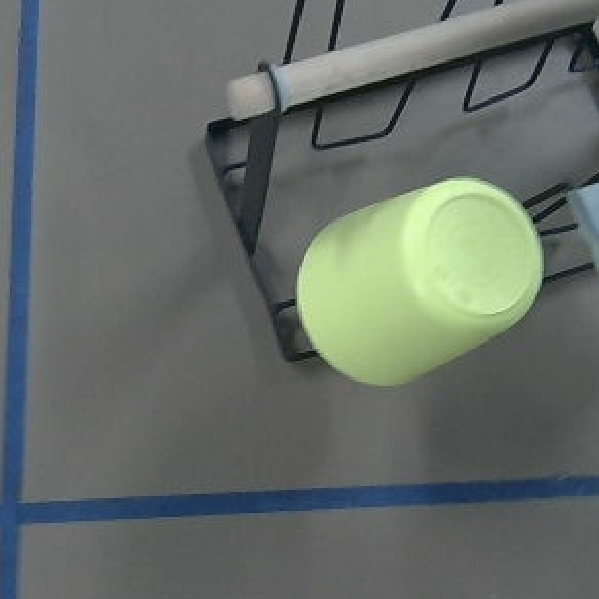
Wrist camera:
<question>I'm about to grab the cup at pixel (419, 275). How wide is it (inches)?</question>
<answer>I'd estimate 2.4 inches.</answer>
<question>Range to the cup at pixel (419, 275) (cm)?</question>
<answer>32.7 centimetres, roughly.</answer>
